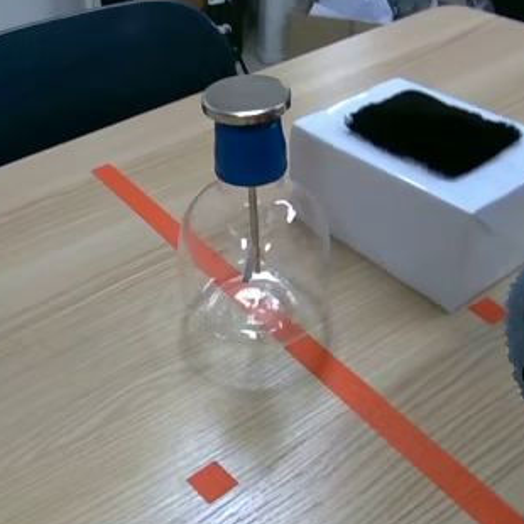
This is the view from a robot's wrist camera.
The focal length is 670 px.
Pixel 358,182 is 5.9 cm above the tabletop.
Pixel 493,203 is 7.7 cm above the tabletop.
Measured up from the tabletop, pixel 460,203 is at 7.9 cm.
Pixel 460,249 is 5.1 cm above the tabletop.
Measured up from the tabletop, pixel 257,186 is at 11.0 cm.
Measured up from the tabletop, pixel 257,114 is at 15.3 cm.
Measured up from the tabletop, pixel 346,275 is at 0.0 cm.
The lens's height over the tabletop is 30.8 cm.
